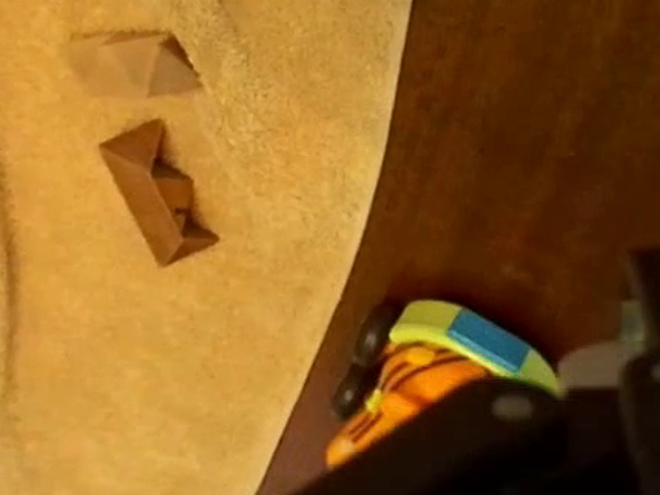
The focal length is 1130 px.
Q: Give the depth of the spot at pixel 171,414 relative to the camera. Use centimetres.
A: Depth: 62.3 centimetres.
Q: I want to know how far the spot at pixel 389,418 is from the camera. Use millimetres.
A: Around 448 millimetres.
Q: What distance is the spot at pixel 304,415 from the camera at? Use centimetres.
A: About 57.7 centimetres.
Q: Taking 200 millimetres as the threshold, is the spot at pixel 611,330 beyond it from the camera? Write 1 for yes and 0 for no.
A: 1
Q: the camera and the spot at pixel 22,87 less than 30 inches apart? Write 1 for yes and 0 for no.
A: 1
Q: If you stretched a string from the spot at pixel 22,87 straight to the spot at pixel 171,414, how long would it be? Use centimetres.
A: ~20.0 centimetres
